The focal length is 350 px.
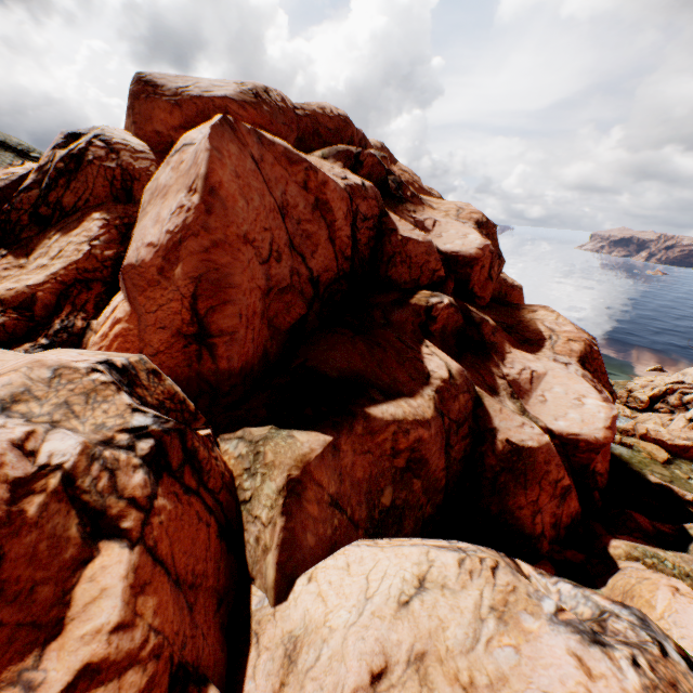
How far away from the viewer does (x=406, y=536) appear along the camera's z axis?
15391 mm

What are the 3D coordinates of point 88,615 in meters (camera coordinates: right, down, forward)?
(-3.68, 3.84, 4.94)

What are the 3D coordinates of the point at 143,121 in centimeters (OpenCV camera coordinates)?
(-1490, -1649, 2544)

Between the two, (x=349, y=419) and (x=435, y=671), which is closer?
(x=435, y=671)

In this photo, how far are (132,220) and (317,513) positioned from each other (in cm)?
2170

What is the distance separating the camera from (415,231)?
26.3 m

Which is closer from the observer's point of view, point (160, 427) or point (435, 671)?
point (435, 671)

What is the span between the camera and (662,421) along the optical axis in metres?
41.7

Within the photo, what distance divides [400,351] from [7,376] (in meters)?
15.8

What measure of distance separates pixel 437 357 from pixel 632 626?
45.4ft

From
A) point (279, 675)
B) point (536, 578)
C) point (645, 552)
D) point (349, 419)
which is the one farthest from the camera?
point (645, 552)

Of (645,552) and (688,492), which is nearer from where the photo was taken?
(645,552)

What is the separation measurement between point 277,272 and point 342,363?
6.12 m

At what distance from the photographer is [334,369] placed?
16.6 meters

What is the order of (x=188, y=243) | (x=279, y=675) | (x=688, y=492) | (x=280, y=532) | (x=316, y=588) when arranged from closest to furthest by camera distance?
(x=279, y=675), (x=316, y=588), (x=280, y=532), (x=188, y=243), (x=688, y=492)

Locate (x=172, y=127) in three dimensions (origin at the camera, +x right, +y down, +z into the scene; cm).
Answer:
(-1268, -1600, 2528)

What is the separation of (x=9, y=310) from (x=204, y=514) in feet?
65.7

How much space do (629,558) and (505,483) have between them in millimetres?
8262

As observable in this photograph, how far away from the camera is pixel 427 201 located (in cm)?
3488

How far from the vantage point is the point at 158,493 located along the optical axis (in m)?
7.00

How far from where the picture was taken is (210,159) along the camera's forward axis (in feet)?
45.9

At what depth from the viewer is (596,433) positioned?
2078 cm

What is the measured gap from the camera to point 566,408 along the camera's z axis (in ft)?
73.0
